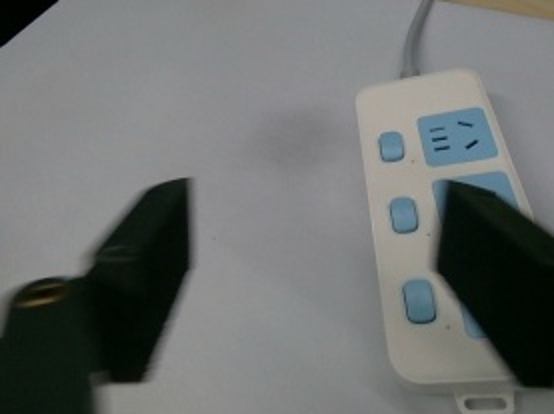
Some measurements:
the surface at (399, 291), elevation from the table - 3 centimetres
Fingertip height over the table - 12 centimetres
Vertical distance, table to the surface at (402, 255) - 3 centimetres
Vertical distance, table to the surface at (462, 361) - 3 centimetres
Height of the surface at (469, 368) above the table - 3 centimetres
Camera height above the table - 22 centimetres
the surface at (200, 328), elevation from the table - 0 centimetres
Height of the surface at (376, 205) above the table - 3 centimetres
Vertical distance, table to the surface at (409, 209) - 3 centimetres
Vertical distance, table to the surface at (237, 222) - 0 centimetres
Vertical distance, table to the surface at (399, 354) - 3 centimetres
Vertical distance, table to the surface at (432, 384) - 3 centimetres
